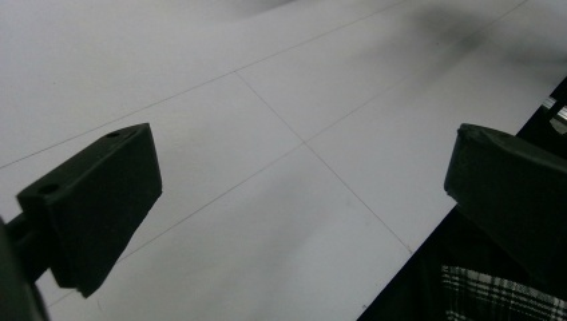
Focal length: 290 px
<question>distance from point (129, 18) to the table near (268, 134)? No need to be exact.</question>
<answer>18 centimetres</answer>
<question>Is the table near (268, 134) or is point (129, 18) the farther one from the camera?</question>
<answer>point (129, 18)</answer>
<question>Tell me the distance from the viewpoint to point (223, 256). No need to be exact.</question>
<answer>17 centimetres</answer>
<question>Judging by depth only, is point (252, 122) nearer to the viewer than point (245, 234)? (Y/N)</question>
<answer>N</answer>
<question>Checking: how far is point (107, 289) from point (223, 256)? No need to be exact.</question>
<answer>6 centimetres</answer>
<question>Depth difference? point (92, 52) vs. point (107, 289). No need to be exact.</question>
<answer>9 centimetres</answer>
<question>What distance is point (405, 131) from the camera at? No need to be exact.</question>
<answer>25 centimetres</answer>
